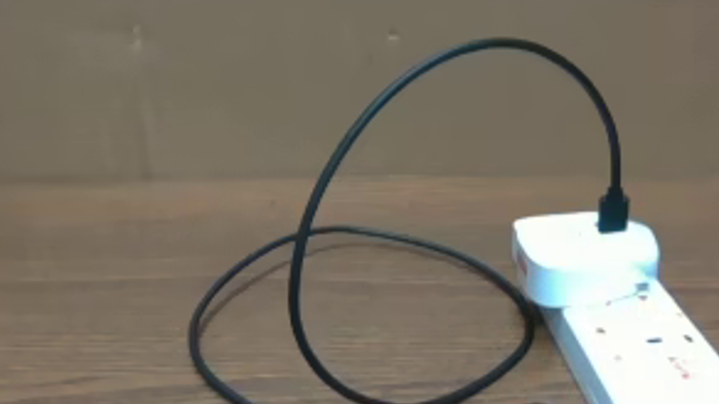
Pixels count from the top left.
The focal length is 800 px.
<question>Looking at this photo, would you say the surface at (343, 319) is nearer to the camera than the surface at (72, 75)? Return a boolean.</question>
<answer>true</answer>
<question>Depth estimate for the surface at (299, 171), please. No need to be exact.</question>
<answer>63 centimetres</answer>
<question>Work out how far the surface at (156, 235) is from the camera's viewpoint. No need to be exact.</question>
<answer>55 centimetres</answer>
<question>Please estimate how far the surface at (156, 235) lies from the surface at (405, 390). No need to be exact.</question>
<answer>23 centimetres</answer>
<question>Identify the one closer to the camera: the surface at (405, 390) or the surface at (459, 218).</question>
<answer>the surface at (405, 390)</answer>
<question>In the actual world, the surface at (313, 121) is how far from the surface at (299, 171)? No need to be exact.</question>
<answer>4 centimetres</answer>
